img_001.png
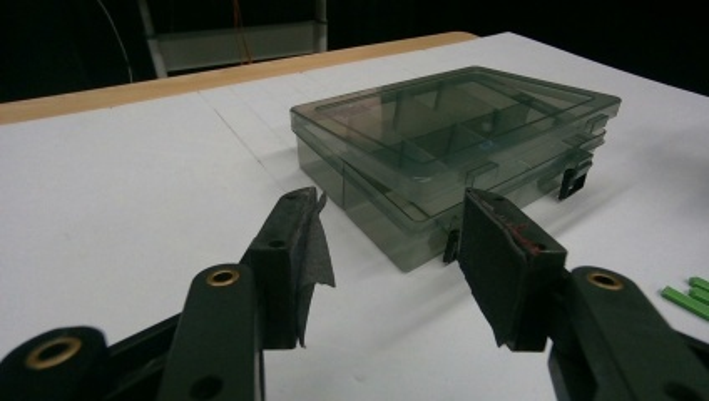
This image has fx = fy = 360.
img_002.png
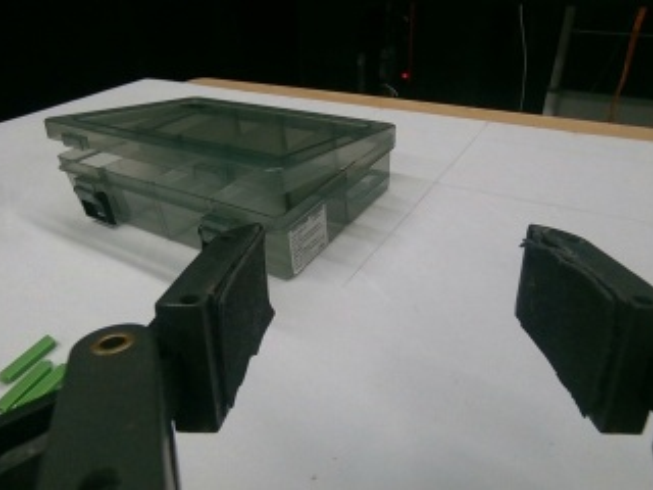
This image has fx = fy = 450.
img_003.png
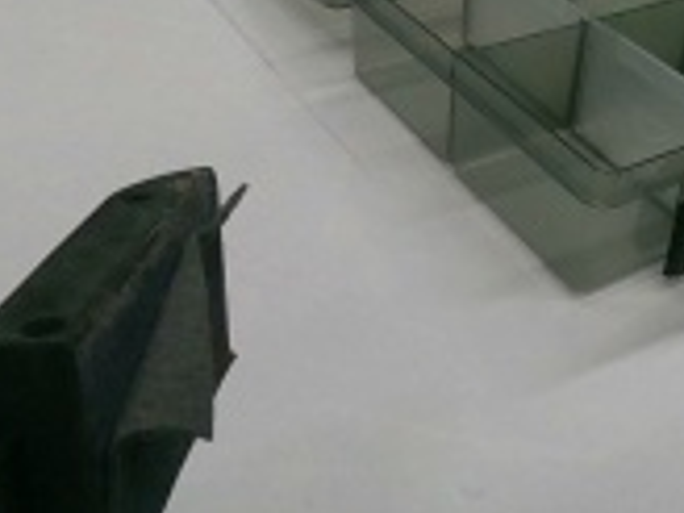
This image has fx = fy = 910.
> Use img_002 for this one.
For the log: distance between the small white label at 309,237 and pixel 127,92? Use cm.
around 48 cm
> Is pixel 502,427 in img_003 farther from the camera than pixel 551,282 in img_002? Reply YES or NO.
YES
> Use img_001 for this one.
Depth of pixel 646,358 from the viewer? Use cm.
around 5 cm
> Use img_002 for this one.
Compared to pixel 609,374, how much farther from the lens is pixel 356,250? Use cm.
around 20 cm
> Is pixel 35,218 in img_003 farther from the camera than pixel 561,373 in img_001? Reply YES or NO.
YES
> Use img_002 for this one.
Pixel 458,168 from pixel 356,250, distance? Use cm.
around 14 cm
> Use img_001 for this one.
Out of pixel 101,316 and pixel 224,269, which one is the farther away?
pixel 101,316
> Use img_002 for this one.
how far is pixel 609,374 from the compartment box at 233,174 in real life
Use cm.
around 19 cm
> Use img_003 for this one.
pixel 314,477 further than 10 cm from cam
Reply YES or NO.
YES
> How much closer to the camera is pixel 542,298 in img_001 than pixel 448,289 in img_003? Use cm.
26 cm
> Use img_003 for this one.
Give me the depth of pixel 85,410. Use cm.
around 7 cm
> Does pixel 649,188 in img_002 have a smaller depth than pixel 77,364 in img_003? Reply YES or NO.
NO
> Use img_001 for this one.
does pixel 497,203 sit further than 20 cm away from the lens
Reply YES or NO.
NO
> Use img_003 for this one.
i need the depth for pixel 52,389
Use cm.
around 7 cm
